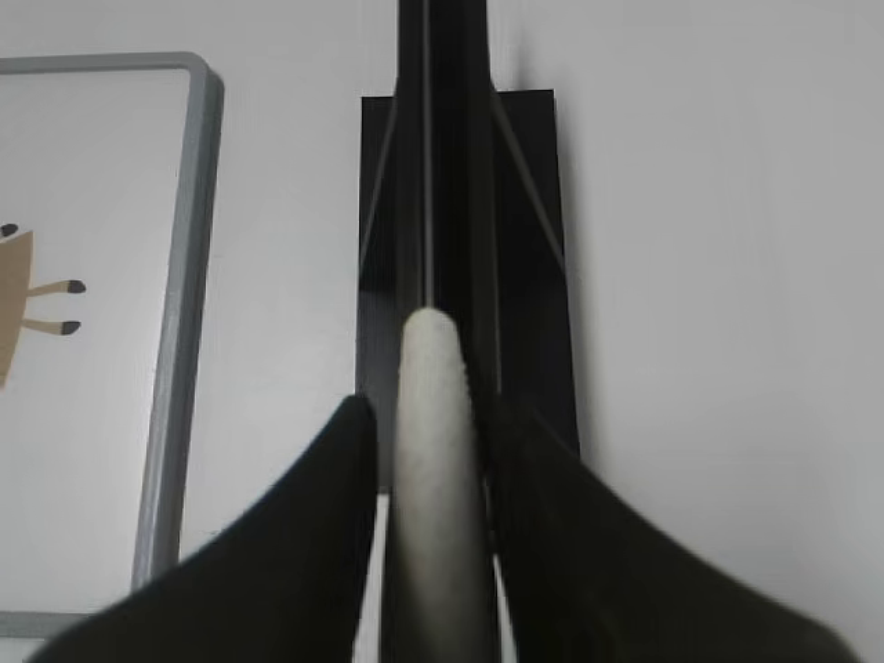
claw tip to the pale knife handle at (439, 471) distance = 24 mm
